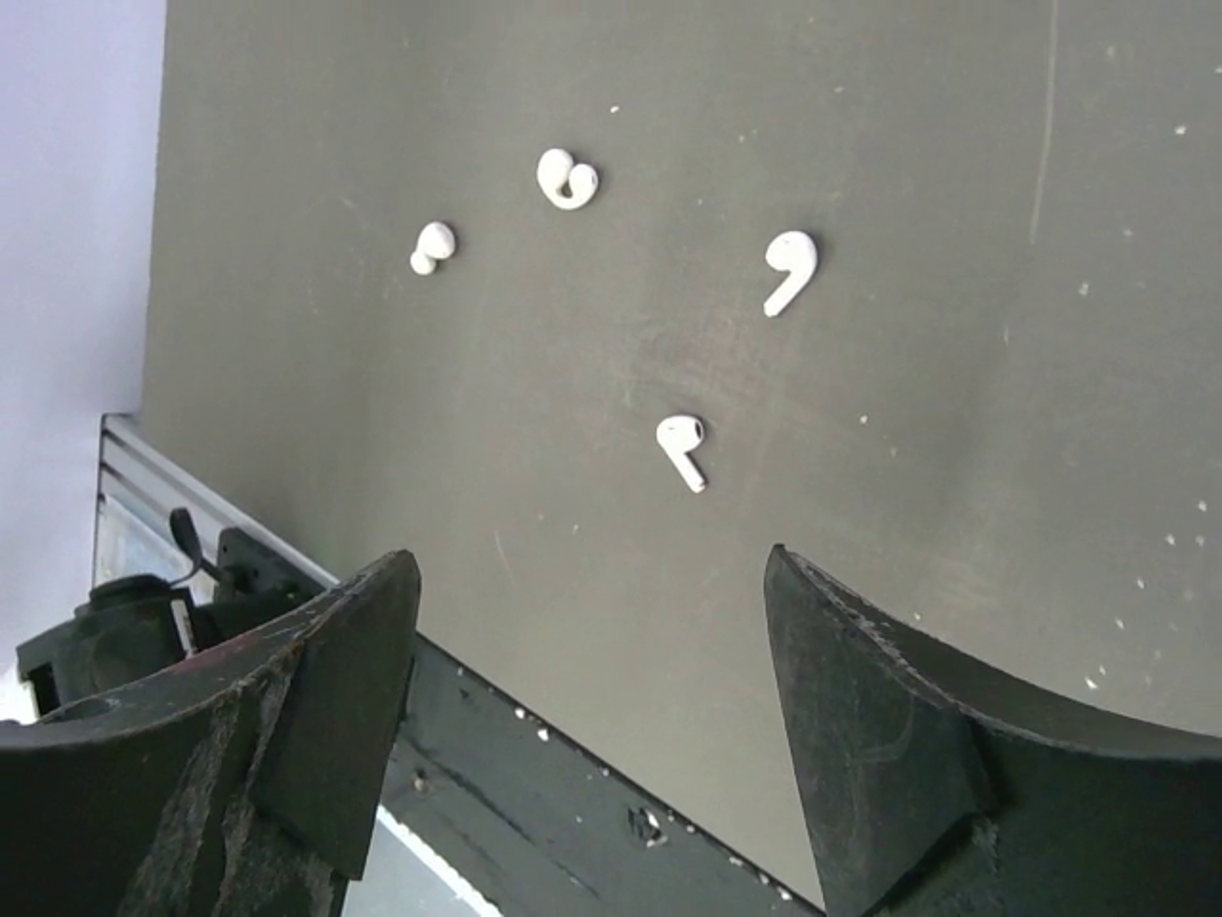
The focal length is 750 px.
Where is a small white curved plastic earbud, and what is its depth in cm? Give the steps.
Location: (791, 253)
Opposite edges: (790, 301), (793, 232)
Span in the image = sqrt((793 - 790)^2 + (301 - 232)^2) = 69 px
True span: about 2.5 cm
Distance = focal length * true span / span in the image = 750 * 2.5 / 69 = 27.2 cm
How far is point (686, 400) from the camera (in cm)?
31.1
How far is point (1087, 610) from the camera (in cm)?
23.6
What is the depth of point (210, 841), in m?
0.07
